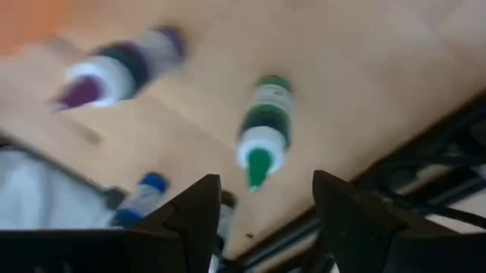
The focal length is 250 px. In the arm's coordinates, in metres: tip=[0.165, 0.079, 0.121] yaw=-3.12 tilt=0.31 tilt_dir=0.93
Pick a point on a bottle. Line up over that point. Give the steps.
Bottle: at (263, 136)
Going straight down, the gripper lands at: (284, 80)
Error right in the picture ≈ -0.007 m
Error up in the picture ≈ -0.006 m
Picture right, in the arm's axes = (cos(yaw), sin(yaw)) = (cos(-3.12), sin(-3.12)) = (-1.000, -0.022)
Picture up, in the arm's axes = (-sin(yaw), cos(yaw)) = (0.022, -1.000)
Move = error right × picture right + error up × picture up = -0.007 × (-1.000, -0.022) + (-0.006) × (0.022, -1.000) = (0.007, 0.006) m
Target = tip + move = (0.165, 0.079) + (0.007, 0.006) = (0.172, 0.085) m
Length of the move = √(0.007² + 0.006²) = 0.009 m
Lined up before moving (within 0.02 m)? 0.009 < 0.02, so yes
